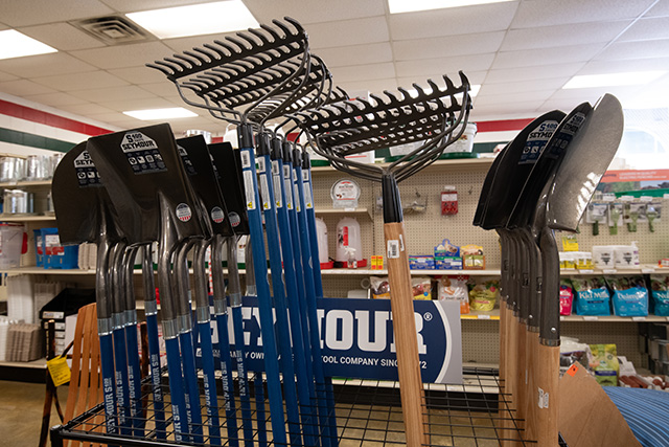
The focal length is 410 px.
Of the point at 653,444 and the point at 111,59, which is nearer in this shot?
the point at 653,444

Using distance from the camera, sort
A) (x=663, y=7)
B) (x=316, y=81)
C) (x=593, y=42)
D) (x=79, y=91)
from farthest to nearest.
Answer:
1. (x=79, y=91)
2. (x=593, y=42)
3. (x=663, y=7)
4. (x=316, y=81)

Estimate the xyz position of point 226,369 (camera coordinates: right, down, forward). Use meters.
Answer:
(-0.26, 0.35, 0.97)

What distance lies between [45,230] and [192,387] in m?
3.89

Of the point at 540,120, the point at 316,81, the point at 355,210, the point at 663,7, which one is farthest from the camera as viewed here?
the point at 663,7

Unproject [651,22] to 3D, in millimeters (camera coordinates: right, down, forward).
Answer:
(3178, -2010, 4070)

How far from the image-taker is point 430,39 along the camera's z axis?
4348mm

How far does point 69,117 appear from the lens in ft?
22.6

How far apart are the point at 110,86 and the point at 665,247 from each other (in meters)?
6.45

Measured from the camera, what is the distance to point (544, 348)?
711 millimetres

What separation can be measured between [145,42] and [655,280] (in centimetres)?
503

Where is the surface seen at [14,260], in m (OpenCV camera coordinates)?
(-3.25, 0.37, 4.12)

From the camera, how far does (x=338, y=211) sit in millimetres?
3047

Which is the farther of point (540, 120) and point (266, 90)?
point (266, 90)

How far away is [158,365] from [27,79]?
5.89 m

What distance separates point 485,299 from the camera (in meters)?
3.17

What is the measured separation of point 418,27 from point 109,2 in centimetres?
281

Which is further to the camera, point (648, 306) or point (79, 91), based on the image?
point (79, 91)

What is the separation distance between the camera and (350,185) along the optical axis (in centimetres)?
314

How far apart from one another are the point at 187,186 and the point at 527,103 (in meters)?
7.42

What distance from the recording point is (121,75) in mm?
5129

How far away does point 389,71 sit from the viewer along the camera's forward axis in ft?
17.4

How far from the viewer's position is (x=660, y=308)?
9.71 ft
